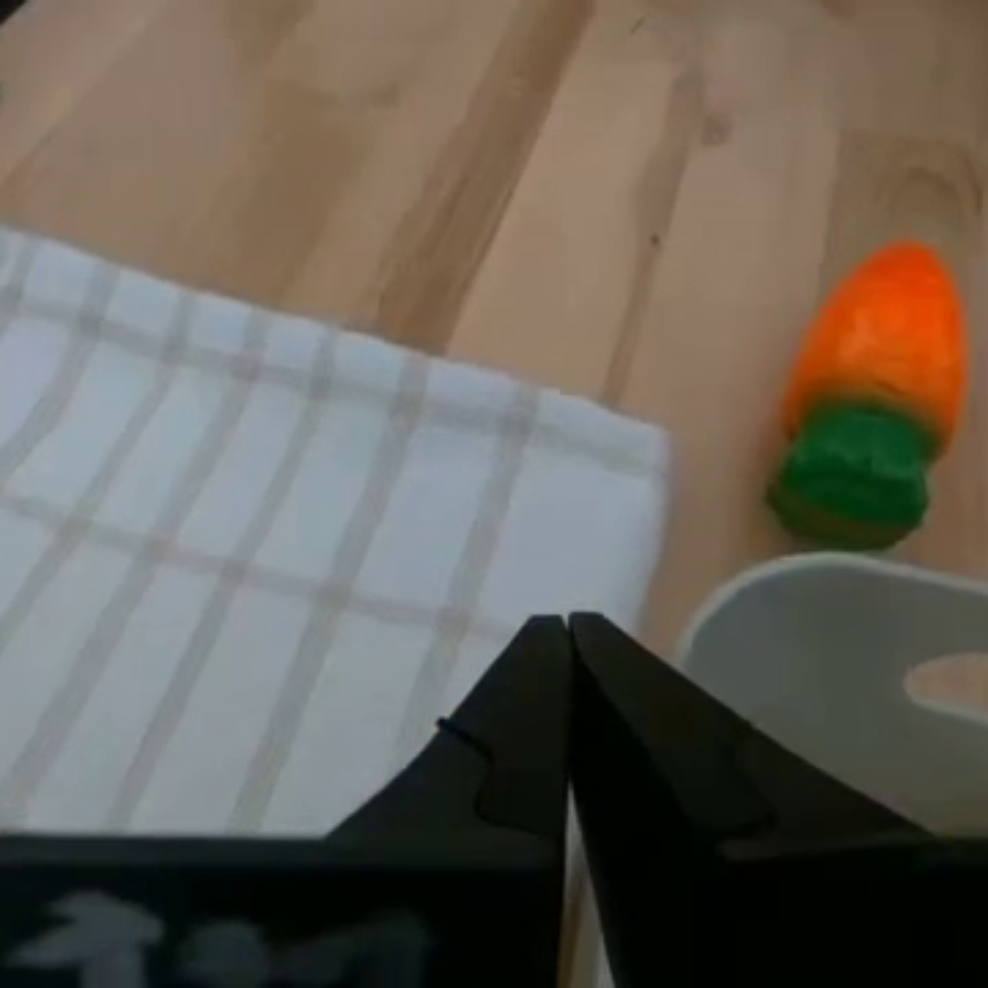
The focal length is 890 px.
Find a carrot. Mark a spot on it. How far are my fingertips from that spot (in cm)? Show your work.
Where the fingertips would meet: pixel (562, 650), depth ≈ 10.9 cm
Carrot: pixel (876, 382), depth ≈ 19.0 cm
Ahead = object depth - fingertip depth = 19.0 - 10.9 = 8.1 cm
Right of the fingertips ≈ 7.5 cm
Down from the fingertips ≈ -4.3 cm
Distance = √(ahead² + right² + down²) = √(8.1² + 7.5² + (-4.3)²) = 11.8 cm
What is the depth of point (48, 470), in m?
0.189
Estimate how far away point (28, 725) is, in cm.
15.9
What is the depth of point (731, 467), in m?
0.214
